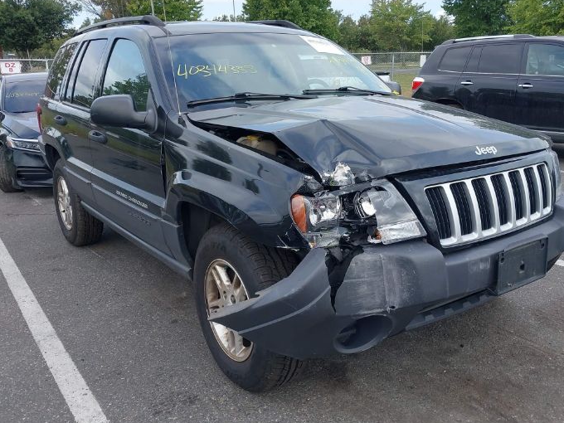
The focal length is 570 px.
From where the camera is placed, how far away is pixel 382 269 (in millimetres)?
2307

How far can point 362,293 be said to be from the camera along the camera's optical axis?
2.30 meters

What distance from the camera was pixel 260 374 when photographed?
9.03 ft

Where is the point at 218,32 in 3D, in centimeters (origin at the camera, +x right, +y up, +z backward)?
(-43, 123, -388)

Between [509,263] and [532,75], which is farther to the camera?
[532,75]

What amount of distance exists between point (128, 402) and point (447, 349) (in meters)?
1.77

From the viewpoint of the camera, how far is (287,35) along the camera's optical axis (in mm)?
4160

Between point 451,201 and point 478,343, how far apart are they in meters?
1.23

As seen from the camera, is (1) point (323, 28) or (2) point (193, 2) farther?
(1) point (323, 28)

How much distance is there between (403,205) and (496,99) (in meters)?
6.99

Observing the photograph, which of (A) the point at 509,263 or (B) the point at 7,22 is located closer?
(A) the point at 509,263

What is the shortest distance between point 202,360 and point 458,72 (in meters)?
7.43

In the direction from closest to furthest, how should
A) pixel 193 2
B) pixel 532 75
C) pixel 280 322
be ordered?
pixel 280 322 → pixel 532 75 → pixel 193 2

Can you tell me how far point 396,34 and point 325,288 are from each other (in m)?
66.3

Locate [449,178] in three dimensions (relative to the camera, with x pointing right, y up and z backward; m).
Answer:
(0.76, 0.15, -2.54)

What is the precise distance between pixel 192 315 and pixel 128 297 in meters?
0.65

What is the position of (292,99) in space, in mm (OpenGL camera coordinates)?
(65, 704, -3535)

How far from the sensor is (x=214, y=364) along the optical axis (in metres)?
3.26

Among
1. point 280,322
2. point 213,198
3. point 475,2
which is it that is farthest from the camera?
point 475,2

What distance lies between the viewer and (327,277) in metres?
2.27

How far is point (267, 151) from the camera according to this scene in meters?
2.65

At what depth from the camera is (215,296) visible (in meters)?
3.02

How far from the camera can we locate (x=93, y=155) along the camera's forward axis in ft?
14.6
